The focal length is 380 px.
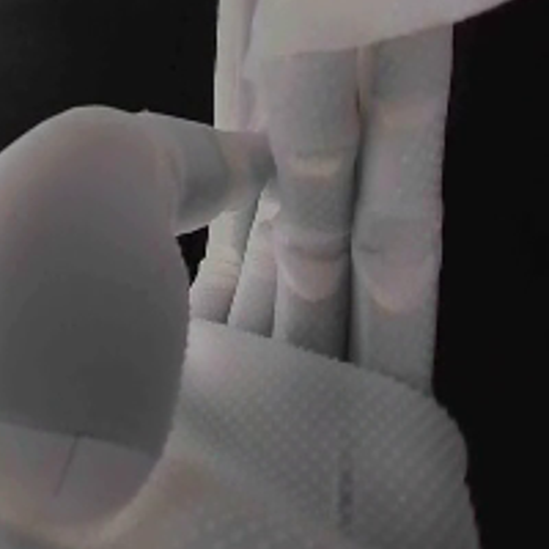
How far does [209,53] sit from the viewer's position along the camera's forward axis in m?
0.542

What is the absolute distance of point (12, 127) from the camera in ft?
2.214

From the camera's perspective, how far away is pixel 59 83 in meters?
0.633

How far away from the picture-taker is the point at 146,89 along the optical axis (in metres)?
0.573

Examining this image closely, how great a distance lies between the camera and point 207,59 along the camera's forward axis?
543 mm

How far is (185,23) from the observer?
21.81 inches

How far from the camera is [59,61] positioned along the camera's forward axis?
639 mm
